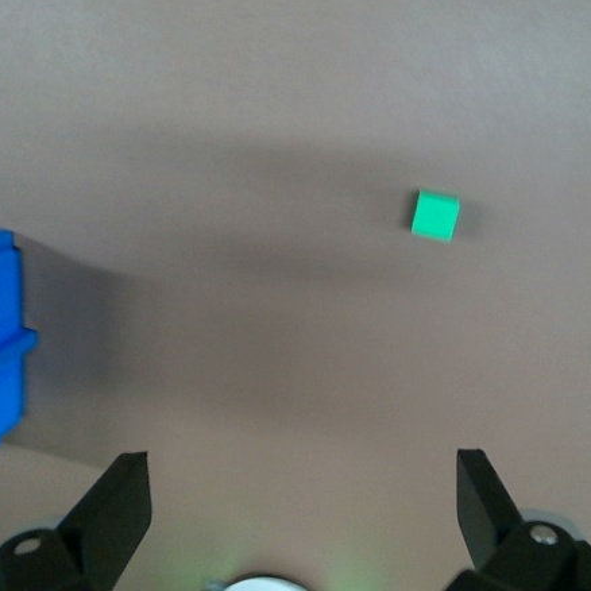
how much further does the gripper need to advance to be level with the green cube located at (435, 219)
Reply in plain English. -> The approach depth from the fingertips to the green cube located at (435, 219) is about 11.9 inches.
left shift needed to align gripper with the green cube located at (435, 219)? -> no
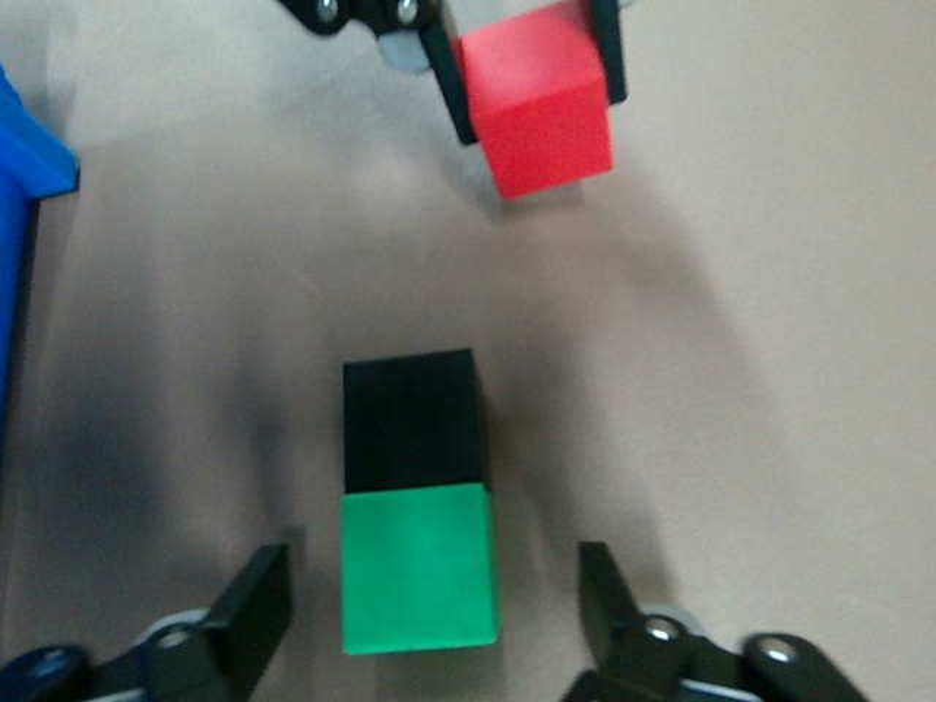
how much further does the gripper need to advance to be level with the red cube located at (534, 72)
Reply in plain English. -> The approach depth from the fingertips to the red cube located at (534, 72) is about 0.4 inches.
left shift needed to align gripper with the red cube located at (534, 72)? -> no
